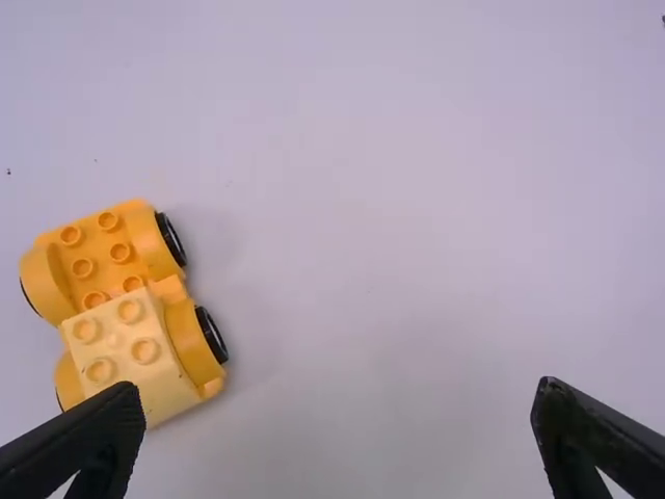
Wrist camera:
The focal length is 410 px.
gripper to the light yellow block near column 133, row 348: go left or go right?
Left, I think.
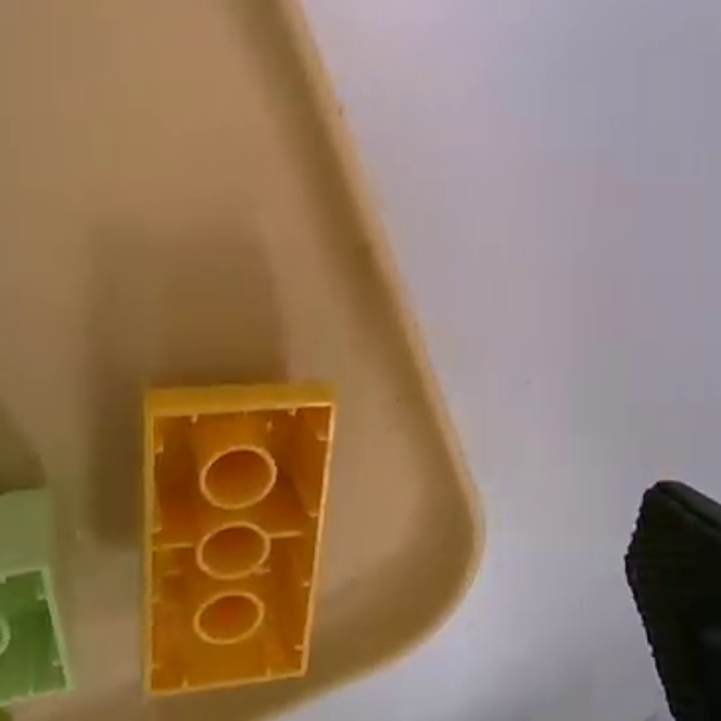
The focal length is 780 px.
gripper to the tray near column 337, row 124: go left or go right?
Right, I think.
